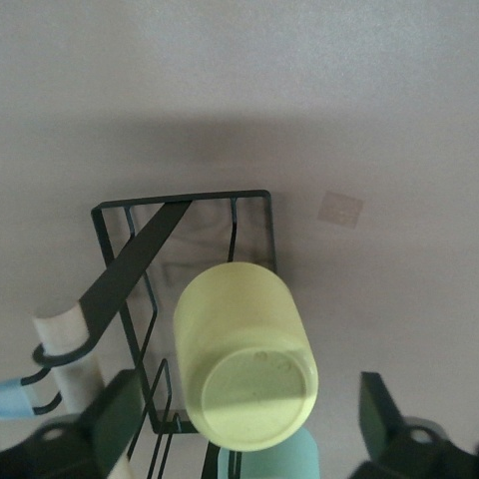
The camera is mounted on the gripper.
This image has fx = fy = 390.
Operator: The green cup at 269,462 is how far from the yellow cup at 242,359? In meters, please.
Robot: Roughly 0.129 meters in a straight line.
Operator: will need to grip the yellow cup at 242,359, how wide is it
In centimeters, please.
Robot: 5.8 centimeters, roughly.
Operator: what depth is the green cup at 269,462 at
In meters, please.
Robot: Its depth is about 0.247 meters.
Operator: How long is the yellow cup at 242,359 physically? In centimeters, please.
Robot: I'd guess 9.6 centimeters.
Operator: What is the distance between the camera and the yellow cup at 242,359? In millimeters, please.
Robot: Around 159 millimeters.
